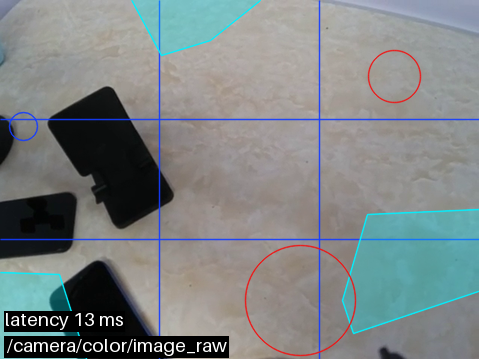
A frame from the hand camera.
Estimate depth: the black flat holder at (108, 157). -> The camera sees the black flat holder at (108, 157) at a depth of 35.5 cm.
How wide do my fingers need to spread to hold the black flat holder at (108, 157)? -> The black flat holder at (108, 157) is roughly 6.8 cm across.
